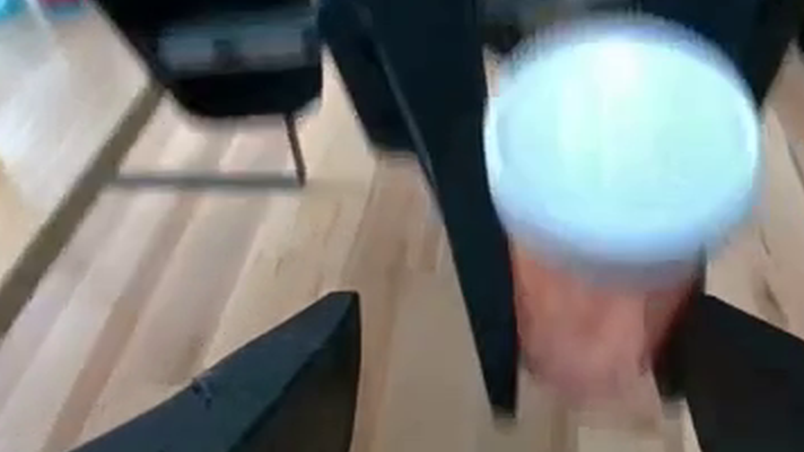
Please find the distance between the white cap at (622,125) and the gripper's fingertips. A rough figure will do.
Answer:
It's 4 centimeters.
